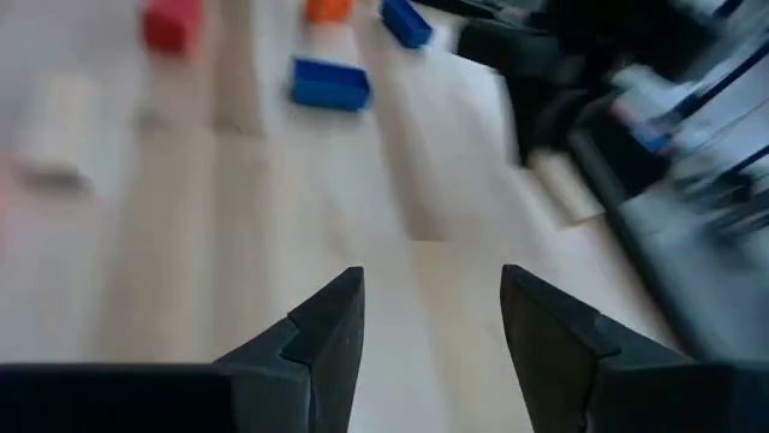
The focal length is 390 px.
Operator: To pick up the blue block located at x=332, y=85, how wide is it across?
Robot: 3.8 centimeters.
